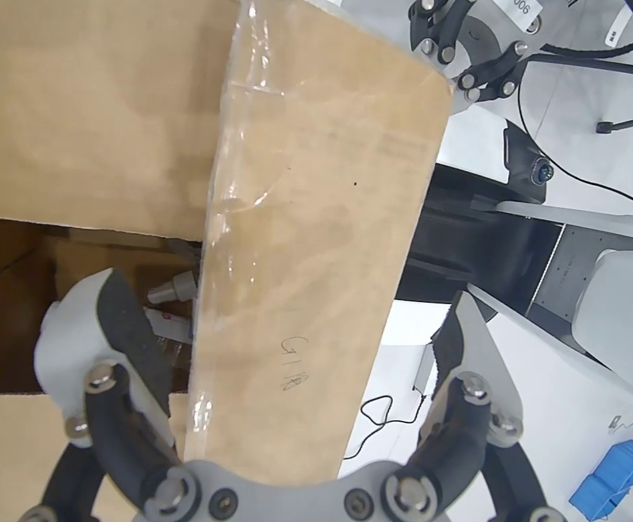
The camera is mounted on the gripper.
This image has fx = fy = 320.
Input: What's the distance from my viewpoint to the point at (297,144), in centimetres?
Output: 12.9 centimetres.
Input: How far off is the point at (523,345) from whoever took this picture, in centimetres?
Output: 160.2 centimetres.
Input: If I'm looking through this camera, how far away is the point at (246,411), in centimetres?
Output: 15.6 centimetres.
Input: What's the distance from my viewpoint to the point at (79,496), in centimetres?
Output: 6.6 centimetres.
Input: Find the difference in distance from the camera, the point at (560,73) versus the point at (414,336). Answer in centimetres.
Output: 37.0 centimetres.
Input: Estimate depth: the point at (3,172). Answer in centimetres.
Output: 13.1 centimetres.
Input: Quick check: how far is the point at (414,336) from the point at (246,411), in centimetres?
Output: 72.3 centimetres.
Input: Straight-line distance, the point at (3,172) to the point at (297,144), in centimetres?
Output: 13.5 centimetres.
